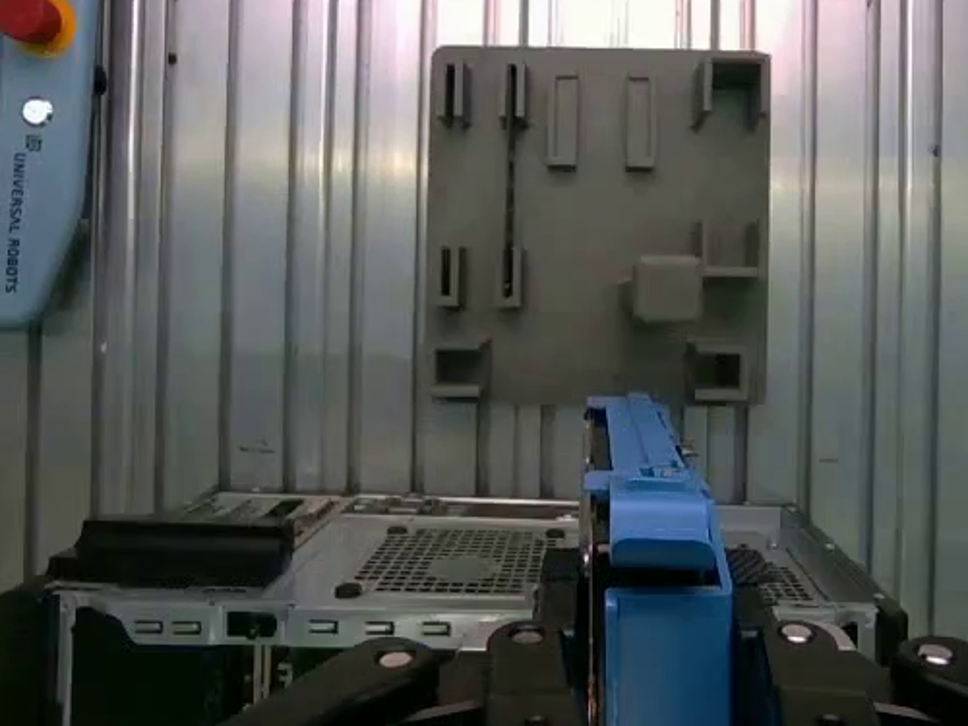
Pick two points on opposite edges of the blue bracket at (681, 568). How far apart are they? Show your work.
Real size ≈ 2.1 cm
Endpoints: (610, 575), (727, 565)
Size in the image = √((727 - 610)² + (575 - 565)²) = 117 px
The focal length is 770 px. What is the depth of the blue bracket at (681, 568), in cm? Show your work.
Distance = focal length × real size / size in the image = 770 × 2.1 / 117 = 13.8 cm
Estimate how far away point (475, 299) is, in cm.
46.8
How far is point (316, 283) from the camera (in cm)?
47.6
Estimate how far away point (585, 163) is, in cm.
46.9
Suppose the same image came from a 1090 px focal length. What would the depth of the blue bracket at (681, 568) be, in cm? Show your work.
Distance = focal length × real size / size in the image = 1090 × 2.1 / 117 = 19.6 cm
